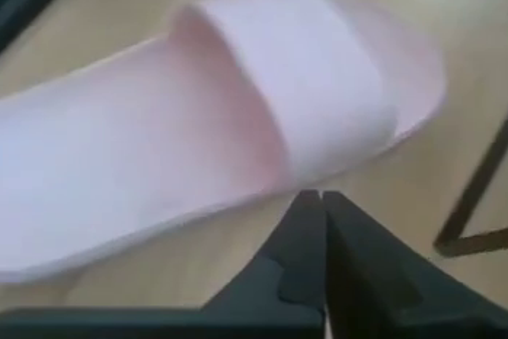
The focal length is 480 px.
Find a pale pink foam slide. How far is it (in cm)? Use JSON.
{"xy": [287, 82], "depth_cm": 18.9}
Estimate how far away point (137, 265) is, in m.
0.215
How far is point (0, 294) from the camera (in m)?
0.199
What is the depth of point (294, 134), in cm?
18.5
